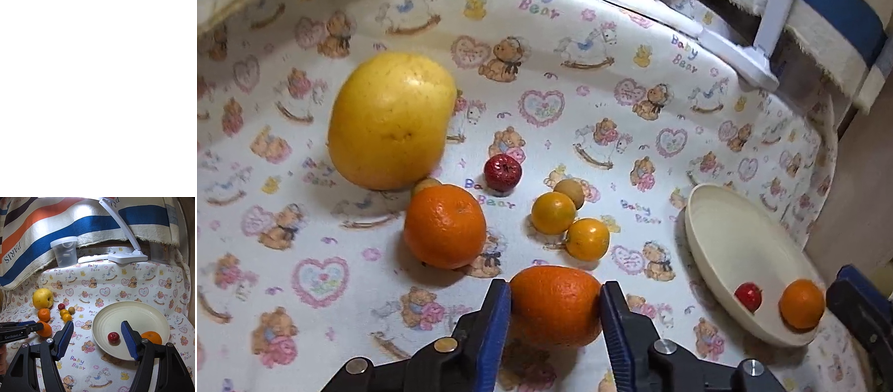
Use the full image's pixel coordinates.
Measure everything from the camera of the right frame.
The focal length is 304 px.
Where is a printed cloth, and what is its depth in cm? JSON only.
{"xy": [529, 53], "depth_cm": 19.7}
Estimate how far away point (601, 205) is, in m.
0.252
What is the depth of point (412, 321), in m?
0.133
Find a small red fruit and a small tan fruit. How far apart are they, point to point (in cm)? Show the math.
Small red fruit: pixel (502, 173), depth: about 21.0 cm
Small tan fruit: pixel (569, 193), depth: about 21.7 cm
Gap in the image plane: about 4.9 cm
Depth gap = 21.7 - 21.0 = 0.7 cm
Distance = sqrt(gap in the image plane^2 + depth gap^2) = sqrt(4.9^2 + 0.7^2) = 4.9 cm
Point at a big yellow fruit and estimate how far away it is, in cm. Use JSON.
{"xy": [389, 122], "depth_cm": 13.5}
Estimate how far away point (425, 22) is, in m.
0.165
